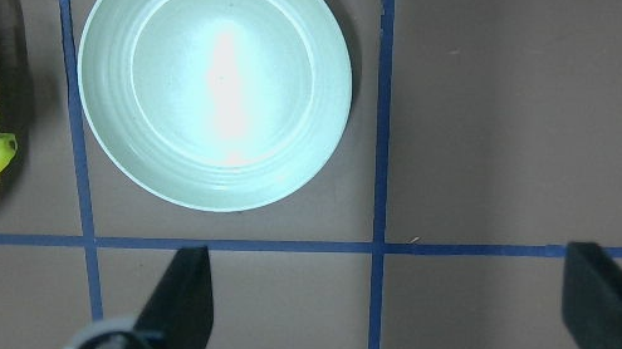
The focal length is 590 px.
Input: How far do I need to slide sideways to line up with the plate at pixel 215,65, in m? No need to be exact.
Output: 0.11 m to the left
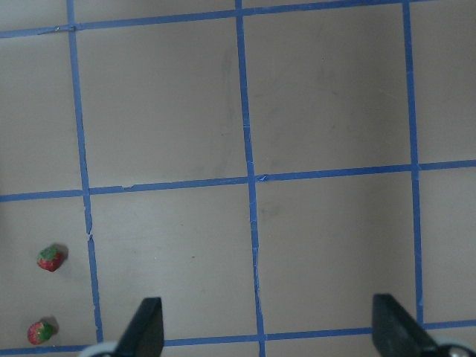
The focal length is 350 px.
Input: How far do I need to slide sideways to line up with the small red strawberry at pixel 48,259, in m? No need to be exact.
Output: 0.29 m to the left
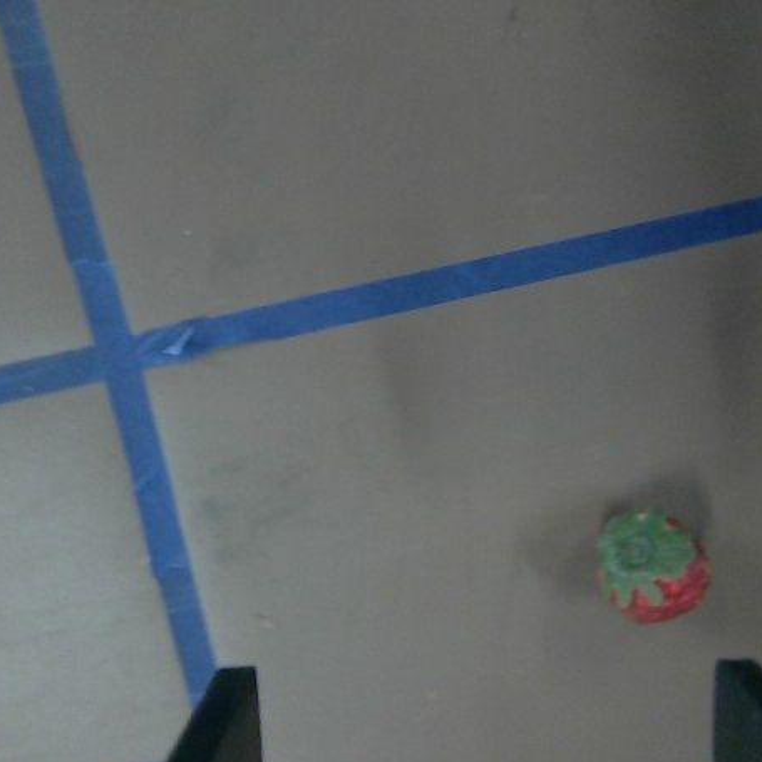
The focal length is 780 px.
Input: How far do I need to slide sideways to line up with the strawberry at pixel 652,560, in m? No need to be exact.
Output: 0.05 m to the right
